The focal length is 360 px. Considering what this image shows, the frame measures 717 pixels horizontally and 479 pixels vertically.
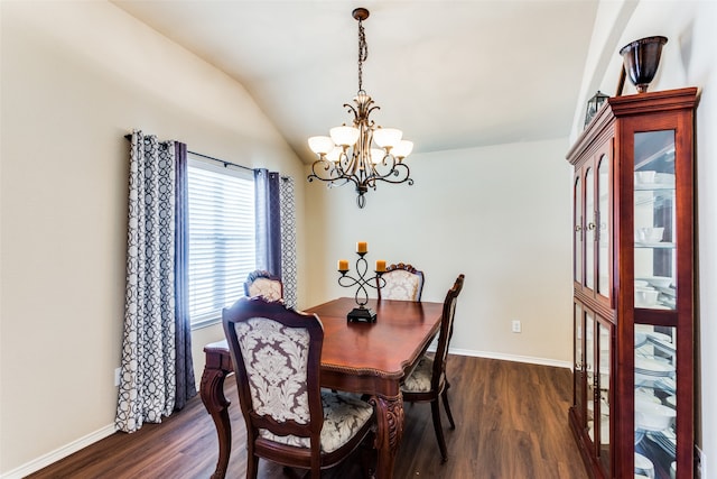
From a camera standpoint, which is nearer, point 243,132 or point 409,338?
point 409,338

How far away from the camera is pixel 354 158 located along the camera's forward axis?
2.60m

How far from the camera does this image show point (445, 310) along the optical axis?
2.04 meters

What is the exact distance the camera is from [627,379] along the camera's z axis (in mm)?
1504

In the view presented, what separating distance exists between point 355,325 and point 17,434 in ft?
6.55

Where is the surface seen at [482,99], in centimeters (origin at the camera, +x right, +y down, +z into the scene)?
(118, -134, 340)

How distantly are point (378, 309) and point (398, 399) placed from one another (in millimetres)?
1339

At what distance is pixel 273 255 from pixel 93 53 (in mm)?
2286

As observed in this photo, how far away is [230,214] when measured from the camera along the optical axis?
12.0ft

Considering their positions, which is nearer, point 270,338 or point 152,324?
point 270,338

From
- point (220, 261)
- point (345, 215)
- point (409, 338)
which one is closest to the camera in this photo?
point (409, 338)

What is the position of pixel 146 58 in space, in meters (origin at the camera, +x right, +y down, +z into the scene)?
(-1.66, -1.41, 2.78)

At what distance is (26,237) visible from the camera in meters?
2.06

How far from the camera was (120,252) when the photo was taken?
256 centimetres

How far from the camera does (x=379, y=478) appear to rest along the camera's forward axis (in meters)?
1.58

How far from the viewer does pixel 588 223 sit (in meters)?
2.07

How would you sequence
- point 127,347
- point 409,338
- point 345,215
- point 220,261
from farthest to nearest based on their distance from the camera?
point 345,215
point 220,261
point 127,347
point 409,338

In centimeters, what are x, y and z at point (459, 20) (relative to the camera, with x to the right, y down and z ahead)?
(76, -163, 266)

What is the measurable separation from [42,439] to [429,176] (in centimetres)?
395

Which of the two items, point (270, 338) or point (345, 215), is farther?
point (345, 215)

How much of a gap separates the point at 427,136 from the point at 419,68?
2.97ft

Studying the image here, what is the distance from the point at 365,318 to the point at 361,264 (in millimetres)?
2267

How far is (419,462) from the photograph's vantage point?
2.13 meters
